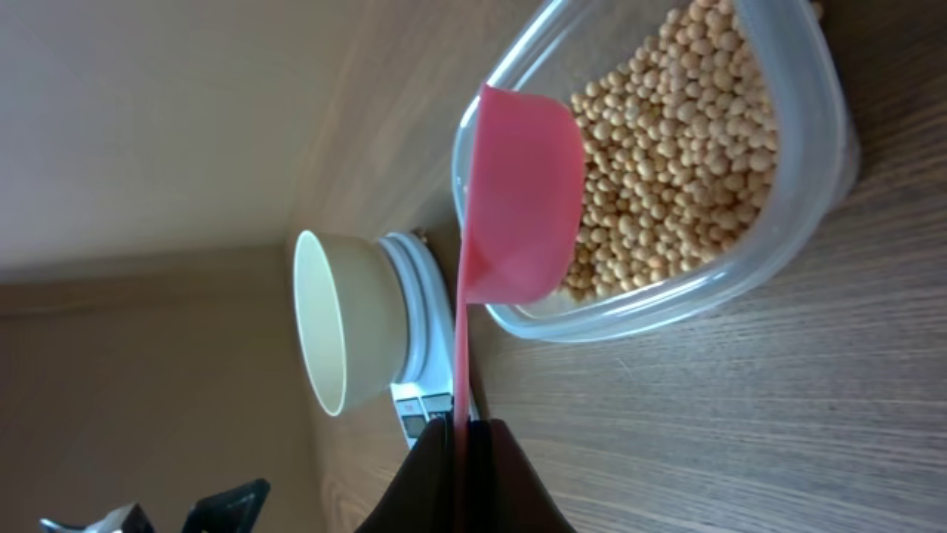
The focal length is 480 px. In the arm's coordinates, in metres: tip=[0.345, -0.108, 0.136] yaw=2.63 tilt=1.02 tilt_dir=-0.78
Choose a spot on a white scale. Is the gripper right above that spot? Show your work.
White scale: pixel (422, 390)
Where the gripper would land: (820, 319)
Offset right in the image ~ -0.298 m
Offset up in the image ~ -0.148 m
Image right, in the arm's axes = (cos(yaw), sin(yaw)) = (cos(2.63), sin(2.63)) = (-0.872, 0.490)
Image up, in the arm's axes = (-sin(yaw), cos(yaw)) = (-0.490, -0.872)
Move = offset right * image right + offset up * image up = -0.298 * (-0.872, 0.490) + (-0.148) * (-0.490, -0.872) = (0.332, -0.017) m
New position = tip + move = (0.345, -0.108) + (0.332, -0.017) = (0.677, -0.125) m
Distance to move = sqrt(0.332**2 + (-0.017)**2) = 0.332 m
Lined up (within 0.02 m)? 0.332 >= 0.02, so no
